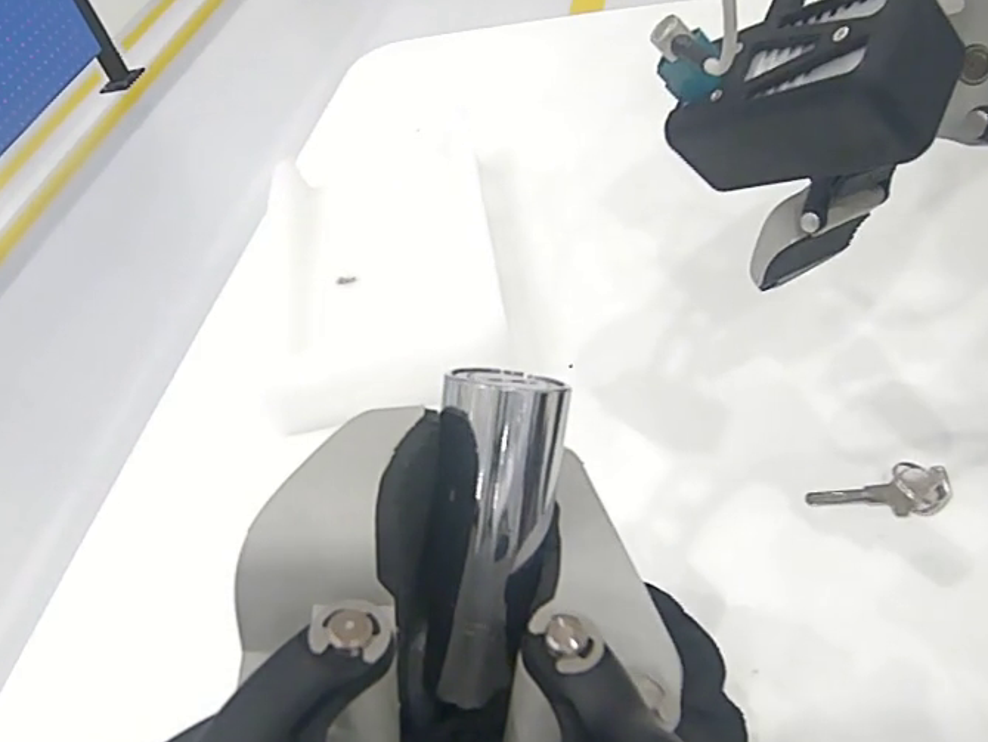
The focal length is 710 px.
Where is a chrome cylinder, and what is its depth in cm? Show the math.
Position in the image: (510, 420)
Opposite edges: (467, 706), (509, 372)
Size in pixels = √((509 - 467)² + (706 - 372)²) = 337 px
Physical size ≈ 5.0 cm
Distance from the camera = focal length × physical size / size in pixels = 710 × 5.0 / 337 = 10.5 cm
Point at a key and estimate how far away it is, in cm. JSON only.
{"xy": [916, 489], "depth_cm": 32.7}
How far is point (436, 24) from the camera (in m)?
2.206
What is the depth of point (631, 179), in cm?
51.6
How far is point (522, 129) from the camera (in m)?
0.590
